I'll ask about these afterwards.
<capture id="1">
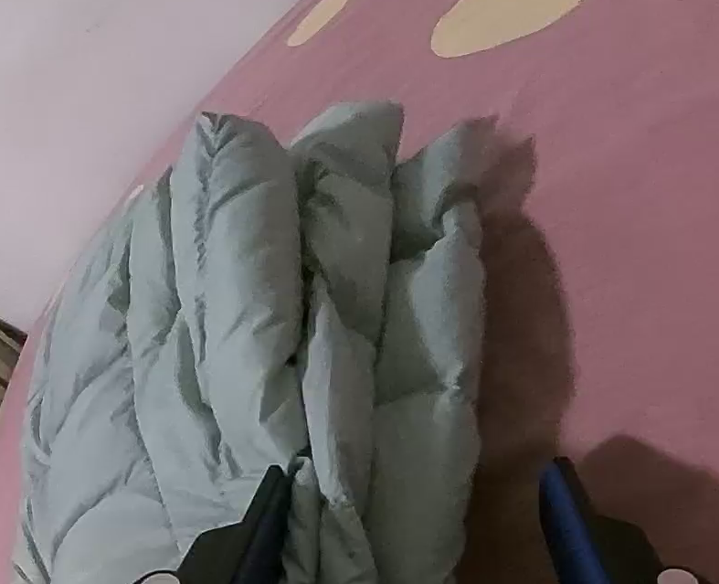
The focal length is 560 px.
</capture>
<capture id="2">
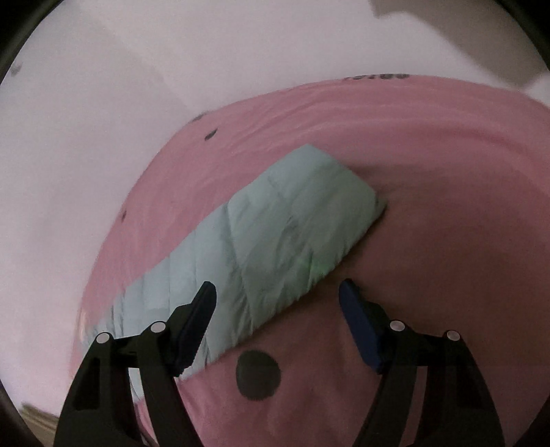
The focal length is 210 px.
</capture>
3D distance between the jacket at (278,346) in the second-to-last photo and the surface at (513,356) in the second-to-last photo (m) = 0.063
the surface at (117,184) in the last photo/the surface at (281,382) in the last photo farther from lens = surface at (117,184) in the last photo
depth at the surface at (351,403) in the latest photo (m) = 0.073
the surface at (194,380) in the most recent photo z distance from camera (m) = 0.125
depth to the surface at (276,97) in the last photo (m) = 0.306
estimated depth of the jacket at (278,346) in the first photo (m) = 0.128
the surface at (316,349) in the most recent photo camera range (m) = 0.098
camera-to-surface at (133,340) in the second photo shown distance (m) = 0.064
